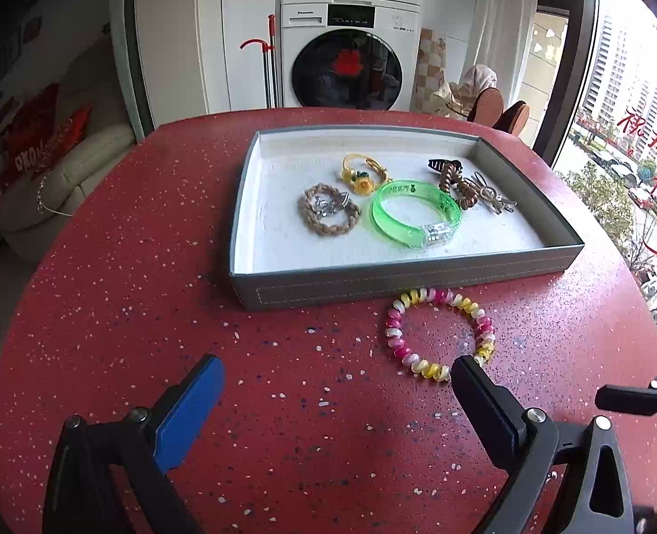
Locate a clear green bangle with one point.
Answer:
(417, 216)

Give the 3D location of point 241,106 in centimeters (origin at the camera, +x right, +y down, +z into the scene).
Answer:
(-42.6, -78.4, 112.4)

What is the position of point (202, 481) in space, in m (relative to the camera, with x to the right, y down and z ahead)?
(-0.067, 0.109, 0.098)

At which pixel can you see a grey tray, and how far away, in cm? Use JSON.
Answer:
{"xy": [379, 280], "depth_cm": 15.7}

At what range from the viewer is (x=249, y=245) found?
194 mm

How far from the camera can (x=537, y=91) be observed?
229.7 cm

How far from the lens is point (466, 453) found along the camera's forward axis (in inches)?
4.23

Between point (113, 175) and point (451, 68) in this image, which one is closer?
point (113, 175)

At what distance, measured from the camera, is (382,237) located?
0.206 meters

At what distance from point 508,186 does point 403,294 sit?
0.733 ft

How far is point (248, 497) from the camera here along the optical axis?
9.5cm

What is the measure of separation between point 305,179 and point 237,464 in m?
0.241

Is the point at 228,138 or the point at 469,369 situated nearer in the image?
the point at 469,369

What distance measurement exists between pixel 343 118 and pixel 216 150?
210 millimetres

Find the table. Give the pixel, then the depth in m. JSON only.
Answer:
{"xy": [114, 285], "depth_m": 0.178}

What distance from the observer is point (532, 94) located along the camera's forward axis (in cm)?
234.0

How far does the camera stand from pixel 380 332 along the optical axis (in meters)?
0.159

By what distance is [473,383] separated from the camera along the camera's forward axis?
0.272ft

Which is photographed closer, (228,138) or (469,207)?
(469,207)

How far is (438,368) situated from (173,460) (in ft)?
0.443
